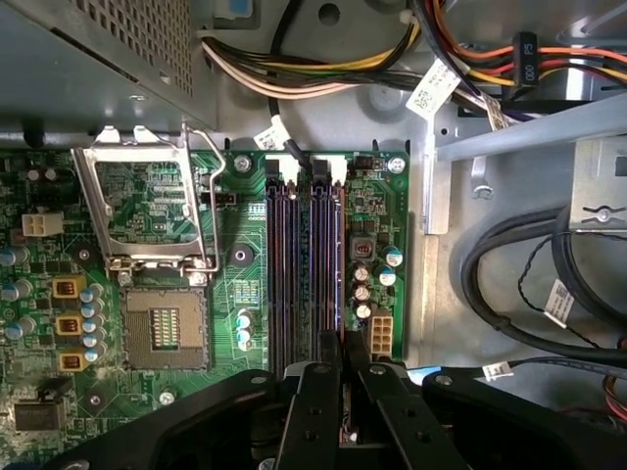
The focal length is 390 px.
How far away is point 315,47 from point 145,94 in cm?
10.3

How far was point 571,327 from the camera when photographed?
0.207 meters

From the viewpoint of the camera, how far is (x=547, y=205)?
199mm

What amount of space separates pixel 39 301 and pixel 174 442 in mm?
146

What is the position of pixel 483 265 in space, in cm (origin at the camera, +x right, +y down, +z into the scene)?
(9.1, 1.4, 20.7)

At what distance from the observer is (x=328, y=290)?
0.582 feet

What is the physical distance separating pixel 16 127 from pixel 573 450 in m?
0.226

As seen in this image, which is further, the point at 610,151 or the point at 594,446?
the point at 610,151

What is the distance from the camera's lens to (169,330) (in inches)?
7.47

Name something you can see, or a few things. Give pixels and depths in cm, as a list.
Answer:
- open CPU socket (163, 323): 18.9 cm
- ram (338, 259): 17.5 cm

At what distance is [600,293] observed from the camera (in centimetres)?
20.6

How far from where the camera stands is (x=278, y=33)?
179 millimetres

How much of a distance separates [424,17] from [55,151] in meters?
0.167

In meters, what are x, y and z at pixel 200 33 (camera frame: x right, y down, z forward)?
(-0.046, -0.083, 0.155)

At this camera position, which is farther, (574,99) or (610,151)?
(574,99)

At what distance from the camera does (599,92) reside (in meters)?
0.182

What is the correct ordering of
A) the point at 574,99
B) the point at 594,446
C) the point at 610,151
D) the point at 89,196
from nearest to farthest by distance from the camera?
1. the point at 594,446
2. the point at 610,151
3. the point at 89,196
4. the point at 574,99

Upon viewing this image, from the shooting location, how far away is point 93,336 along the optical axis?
7.24 inches
